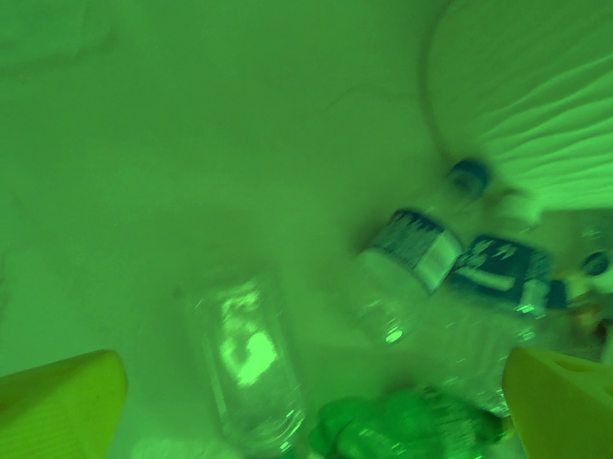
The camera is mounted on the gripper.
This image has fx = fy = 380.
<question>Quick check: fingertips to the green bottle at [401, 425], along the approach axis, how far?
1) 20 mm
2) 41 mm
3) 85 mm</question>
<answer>3) 85 mm</answer>
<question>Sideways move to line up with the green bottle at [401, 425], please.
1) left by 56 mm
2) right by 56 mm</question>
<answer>2) right by 56 mm</answer>
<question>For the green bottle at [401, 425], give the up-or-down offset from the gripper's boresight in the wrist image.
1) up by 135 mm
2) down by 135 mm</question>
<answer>2) down by 135 mm</answer>
